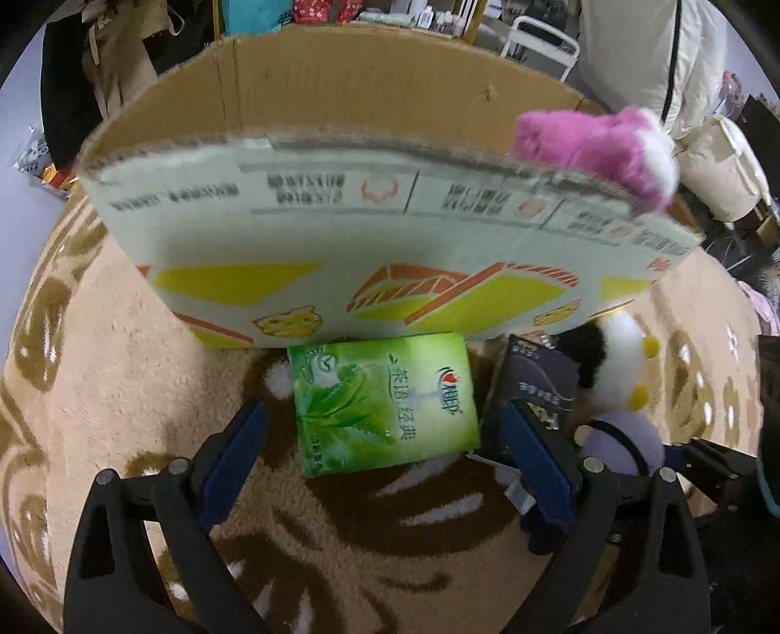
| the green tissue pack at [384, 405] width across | 5 centimeters |
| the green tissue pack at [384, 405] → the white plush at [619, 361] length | 13 centimeters |
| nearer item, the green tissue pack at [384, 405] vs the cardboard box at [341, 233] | The cardboard box |
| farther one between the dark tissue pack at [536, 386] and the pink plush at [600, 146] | The dark tissue pack |
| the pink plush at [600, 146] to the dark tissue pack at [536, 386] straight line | 11 centimeters |
